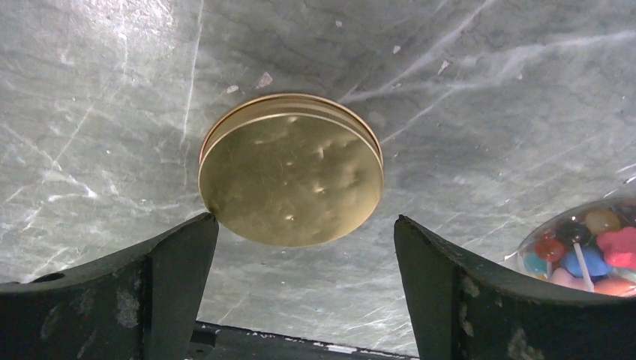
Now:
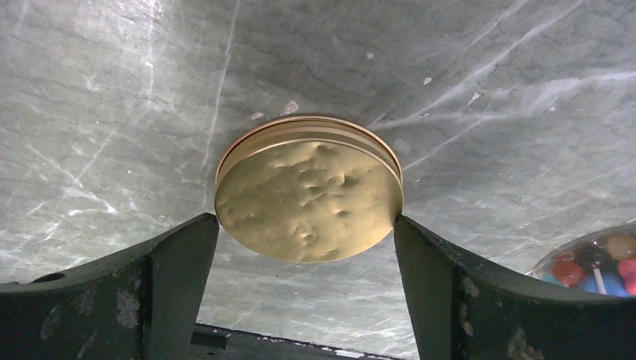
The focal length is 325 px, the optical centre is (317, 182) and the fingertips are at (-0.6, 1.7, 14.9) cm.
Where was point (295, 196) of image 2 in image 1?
[277, 175]
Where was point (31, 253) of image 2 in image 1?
[11, 244]
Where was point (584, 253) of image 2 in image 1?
[564, 229]
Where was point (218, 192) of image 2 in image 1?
[202, 173]
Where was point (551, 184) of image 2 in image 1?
[526, 157]
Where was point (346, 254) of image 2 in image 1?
[330, 237]
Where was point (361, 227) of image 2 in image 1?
[344, 207]
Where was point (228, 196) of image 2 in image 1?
[211, 176]
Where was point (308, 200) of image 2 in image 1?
[290, 178]
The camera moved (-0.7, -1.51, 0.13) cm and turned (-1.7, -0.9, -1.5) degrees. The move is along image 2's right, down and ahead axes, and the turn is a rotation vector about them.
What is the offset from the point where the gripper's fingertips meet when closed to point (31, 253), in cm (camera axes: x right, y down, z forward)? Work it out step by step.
Match in image 1: (11, 244)
Lens distortion: small
Corrected for the turn = (11, 244) rotated by (1.7, 0.9, 1.5) degrees = (21, 225)
Disparity in y = 225 - 253 = -28 px
Pixels from centre = 225 - 182 = 43 px
Depth = (focal length · move down - pixels from centre · move ahead) / disparity = (325 · (-1.51) - 43 · 0.13) / (-28) = (-490.75 - 5.59) / (-28) = -496.34 / (-28) = 17.7 cm
Right of the camera ≈ -15.8 cm
Down from the camera ≈ 4.0 cm
Offset = (right, down, depth) - fingertips = (-15.8, 4.0, 17.7) - (-0.6, 1.7, 14.9) = (-15.2, 2.3, 2.8) cm
Between the fingers? no
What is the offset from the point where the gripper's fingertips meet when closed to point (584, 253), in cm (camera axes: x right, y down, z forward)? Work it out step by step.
Match in image 1: (564, 229)
Lens distortion: small
Corrected for the turn = (564, 229) rotated by (1.7, 0.9, 1.5) degrees = (570, 226)
Disparity in y = 226 - 253 = -27 px
Pixels from centre = 226 - 182 = 44 px
Depth = (focal length · move down - pixels from centre · move ahead) / disparity = (325 · (-1.51) - 44 · 0.13) / (-27) = (-490.75 - 5.72) / (-27) = -496.47 / (-27) = 18.4 cm
Right of the camera ≈ 15.4 cm
Down from the camera ≈ 4.1 cm
Offset = (right, down, depth) - fingertips = (15.4, 4.1, 18.4) - (-0.6, 1.7, 14.9) = (16.0, 2.4, 3.5) cm
Between the fingers? no
